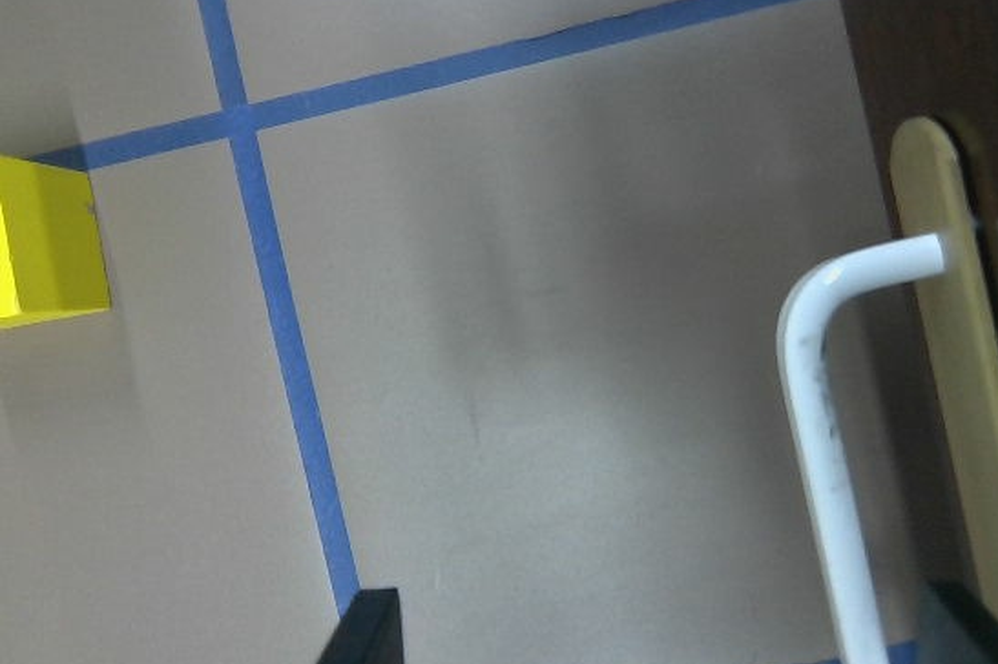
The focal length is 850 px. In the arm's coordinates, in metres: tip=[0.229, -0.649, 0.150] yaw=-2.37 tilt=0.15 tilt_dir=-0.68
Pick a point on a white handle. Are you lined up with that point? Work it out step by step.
White handle: at (909, 259)
Going straight down, the gripper lands at: (635, 475)
Error right in the image ≈ 0.057 m
Error up in the image ≈ 0.066 m
Image right, in the arm's axes = (cos(yaw), sin(yaw)) = (cos(-2.37), sin(-2.37)) = (-0.717, -0.697)
Image up, in the arm's axes = (-sin(yaw), cos(yaw)) = (0.697, -0.717)
Move = error right × image right + error up × image up = 0.057 × (-0.717, -0.697) + 0.066 × (0.697, -0.717) = (0.005, -0.087) m
New position = tip + move = (0.229, -0.649) + (0.005, -0.087) = (0.234, -0.736) m
Distance to move = √(0.005² + (-0.087)²) = 0.087 m
Lined up (within 0.02 m)? 0.087 ≥ 0.02, so no
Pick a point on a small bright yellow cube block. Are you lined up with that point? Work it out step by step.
Small bright yellow cube block: at (50, 243)
Going straight down, the gripper lands at: (635, 475)
Error right in the image ≈ -0.194 m
Error up in the image ≈ 0.086 m
Image right, in the arm's axes = (cos(yaw), sin(yaw)) = (cos(-2.37), sin(-2.37)) = (-0.717, -0.697)
Image up, in the arm's axes = (-sin(yaw), cos(yaw)) = (0.697, -0.717)
Move = error right × image right + error up × image up = -0.194 × (-0.717, -0.697) + 0.086 × (0.697, -0.717) = (0.199, 0.074) m
New position = tip + move = (0.229, -0.649) + (0.199, 0.074) = (0.428, -0.575) m
Distance to move = √(0.199² + 0.074²) = 0.212 m
Lined up (within 0.02 m)? 0.212 ≥ 0.02, so no
